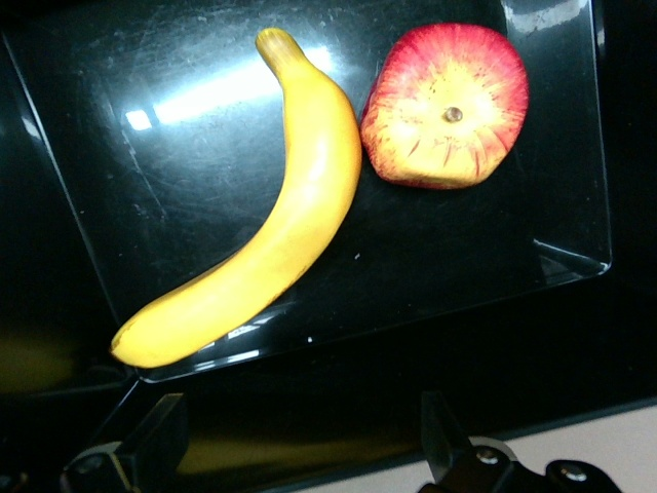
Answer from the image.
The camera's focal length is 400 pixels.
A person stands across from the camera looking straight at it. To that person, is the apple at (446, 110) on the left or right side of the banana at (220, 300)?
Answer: Left
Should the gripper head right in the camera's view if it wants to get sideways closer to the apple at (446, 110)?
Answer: Yes
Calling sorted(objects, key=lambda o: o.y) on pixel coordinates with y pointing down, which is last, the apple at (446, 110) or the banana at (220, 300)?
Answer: The banana
